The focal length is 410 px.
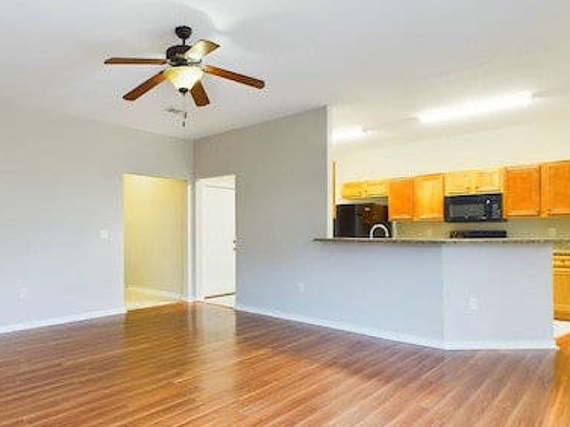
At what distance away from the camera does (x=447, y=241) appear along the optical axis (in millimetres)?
4376

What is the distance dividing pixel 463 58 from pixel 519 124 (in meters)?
3.15

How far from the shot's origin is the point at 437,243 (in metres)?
4.42

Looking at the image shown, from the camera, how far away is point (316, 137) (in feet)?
17.3

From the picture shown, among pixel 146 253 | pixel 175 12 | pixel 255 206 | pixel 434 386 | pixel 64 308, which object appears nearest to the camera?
pixel 175 12

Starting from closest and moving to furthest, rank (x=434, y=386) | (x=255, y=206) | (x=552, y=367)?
(x=434, y=386) < (x=552, y=367) < (x=255, y=206)

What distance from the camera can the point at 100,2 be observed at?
255 centimetres

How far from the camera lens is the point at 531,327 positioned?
4459 millimetres

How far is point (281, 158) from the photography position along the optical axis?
5.61m

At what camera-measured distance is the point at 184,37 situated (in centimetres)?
295

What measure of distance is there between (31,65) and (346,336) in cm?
421

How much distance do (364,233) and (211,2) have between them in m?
4.28

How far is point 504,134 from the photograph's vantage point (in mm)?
6761

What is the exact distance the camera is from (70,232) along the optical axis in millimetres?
4955

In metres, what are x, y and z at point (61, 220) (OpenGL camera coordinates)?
(-2.89, -0.09, -4.86)

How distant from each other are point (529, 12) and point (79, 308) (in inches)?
214

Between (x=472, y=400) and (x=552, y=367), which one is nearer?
(x=472, y=400)

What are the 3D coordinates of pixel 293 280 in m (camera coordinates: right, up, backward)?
(0.06, -0.89, -5.47)

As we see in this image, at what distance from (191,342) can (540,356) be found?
3.29 meters

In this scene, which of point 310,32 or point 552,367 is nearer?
point 310,32

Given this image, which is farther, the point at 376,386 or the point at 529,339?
the point at 529,339

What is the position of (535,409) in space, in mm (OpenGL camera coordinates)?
(1599, -1289, -2956)

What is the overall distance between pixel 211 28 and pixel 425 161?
5351 millimetres
